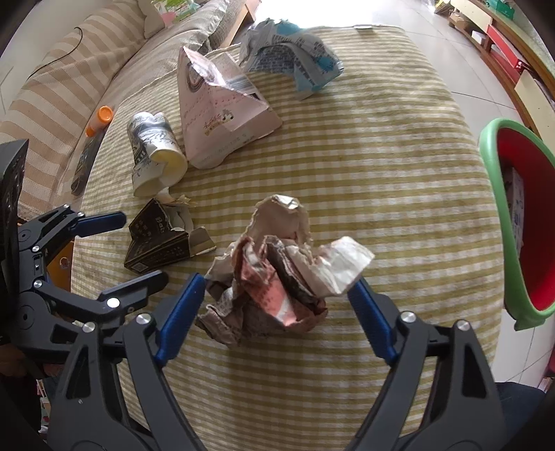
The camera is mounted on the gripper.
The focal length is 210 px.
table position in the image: <382, 166>
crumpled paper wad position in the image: <282, 269>
